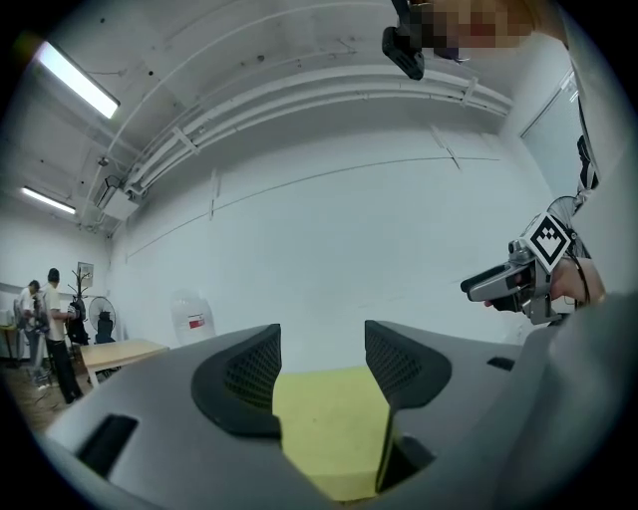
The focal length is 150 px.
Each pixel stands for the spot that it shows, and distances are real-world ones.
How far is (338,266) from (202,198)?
65.36 inches

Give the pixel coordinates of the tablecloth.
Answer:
(330,422)

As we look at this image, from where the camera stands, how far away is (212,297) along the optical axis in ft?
3.745

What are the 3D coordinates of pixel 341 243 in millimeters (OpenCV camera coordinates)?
(152, -67, 1068)

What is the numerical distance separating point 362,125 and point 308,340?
208.8 cm

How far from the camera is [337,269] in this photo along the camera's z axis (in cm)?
103.6

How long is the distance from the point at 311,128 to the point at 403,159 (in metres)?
1.019

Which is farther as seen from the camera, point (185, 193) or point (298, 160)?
point (185, 193)

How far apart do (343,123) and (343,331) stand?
199.6cm

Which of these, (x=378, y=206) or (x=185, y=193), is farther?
(x=185, y=193)

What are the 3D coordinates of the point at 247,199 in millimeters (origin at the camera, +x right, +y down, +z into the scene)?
(-674, -495, 1275)

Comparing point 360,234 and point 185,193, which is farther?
point 185,193

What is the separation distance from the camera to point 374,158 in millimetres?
1174

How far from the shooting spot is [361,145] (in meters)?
1.230

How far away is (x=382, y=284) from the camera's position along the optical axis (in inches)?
38.10

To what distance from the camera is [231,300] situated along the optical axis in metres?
1.110

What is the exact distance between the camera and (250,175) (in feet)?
4.409

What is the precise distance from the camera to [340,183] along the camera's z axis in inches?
45.87
